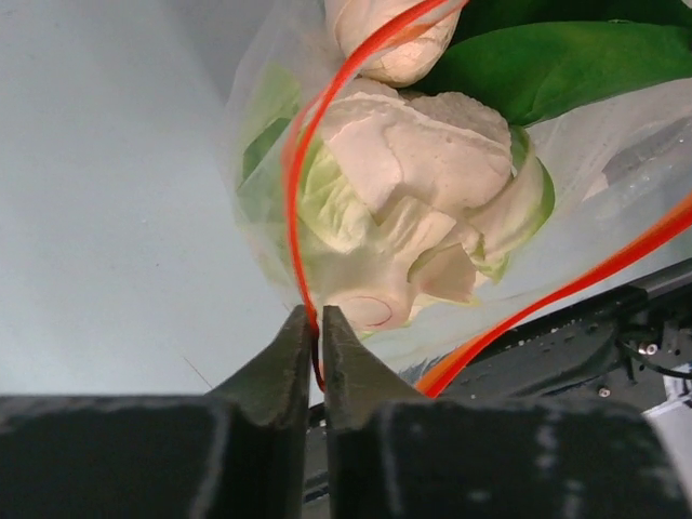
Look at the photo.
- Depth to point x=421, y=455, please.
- It's 0.032 meters away.
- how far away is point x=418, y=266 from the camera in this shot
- That's 0.167 meters.
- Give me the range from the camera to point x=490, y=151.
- Depth: 0.156 meters.
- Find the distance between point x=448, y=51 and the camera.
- About 0.162 meters.
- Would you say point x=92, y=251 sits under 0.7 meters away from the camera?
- Yes.
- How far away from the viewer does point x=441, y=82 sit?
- The camera is 0.168 meters from point x=441, y=82.
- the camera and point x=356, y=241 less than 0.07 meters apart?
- No.
